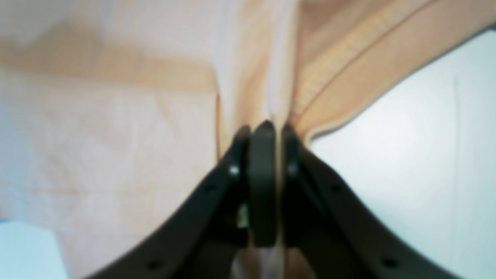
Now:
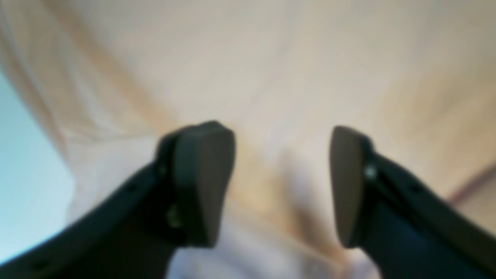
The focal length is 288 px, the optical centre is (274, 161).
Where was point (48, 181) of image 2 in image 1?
out of view
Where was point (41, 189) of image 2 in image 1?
out of view
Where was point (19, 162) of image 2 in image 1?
out of view
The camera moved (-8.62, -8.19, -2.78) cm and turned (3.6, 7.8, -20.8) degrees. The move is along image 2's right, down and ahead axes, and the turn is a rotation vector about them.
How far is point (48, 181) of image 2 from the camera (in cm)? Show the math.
Match in image 1: out of view, so can't triangulate
Depth ≈ 18.7 cm
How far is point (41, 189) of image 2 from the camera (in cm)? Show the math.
Match in image 1: out of view, so can't triangulate
Depth ≈ 18.6 cm
